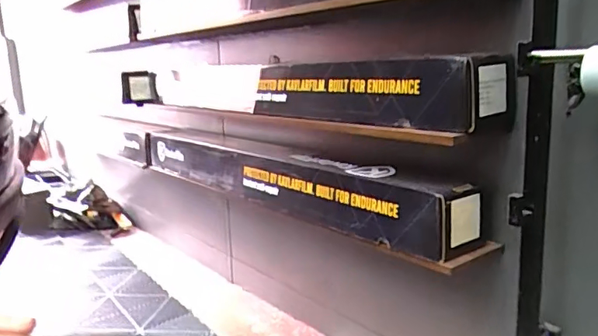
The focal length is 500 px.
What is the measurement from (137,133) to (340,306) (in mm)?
1498

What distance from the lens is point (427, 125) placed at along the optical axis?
1075 millimetres

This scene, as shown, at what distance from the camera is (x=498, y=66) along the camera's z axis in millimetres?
982

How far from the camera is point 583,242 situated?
101.4 cm

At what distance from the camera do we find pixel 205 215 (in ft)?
7.173

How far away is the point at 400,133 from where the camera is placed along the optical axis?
3.636ft

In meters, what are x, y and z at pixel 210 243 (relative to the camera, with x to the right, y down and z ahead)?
(-0.391, 0.329, 2.206)

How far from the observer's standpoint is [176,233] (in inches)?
99.20

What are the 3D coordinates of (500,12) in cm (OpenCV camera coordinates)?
(49.0, -37.7, 120.2)

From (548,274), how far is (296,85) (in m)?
0.774

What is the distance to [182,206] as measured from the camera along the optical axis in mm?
2410

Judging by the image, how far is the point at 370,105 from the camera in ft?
3.991

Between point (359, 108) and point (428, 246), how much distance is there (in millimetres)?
398

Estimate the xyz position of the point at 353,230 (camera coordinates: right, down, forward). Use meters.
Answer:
(0.133, 0.152, 1.217)

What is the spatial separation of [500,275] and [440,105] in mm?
420

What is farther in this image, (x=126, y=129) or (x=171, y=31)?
(x=126, y=129)

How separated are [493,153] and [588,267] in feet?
0.985

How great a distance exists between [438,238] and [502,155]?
0.802 feet

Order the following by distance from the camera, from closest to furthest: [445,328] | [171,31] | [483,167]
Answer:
1. [483,167]
2. [445,328]
3. [171,31]

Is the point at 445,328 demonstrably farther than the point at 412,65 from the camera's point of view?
Yes

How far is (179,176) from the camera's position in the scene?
201.3cm

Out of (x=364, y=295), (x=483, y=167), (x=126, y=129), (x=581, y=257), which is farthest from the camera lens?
(x=126, y=129)

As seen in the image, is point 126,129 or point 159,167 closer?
point 159,167
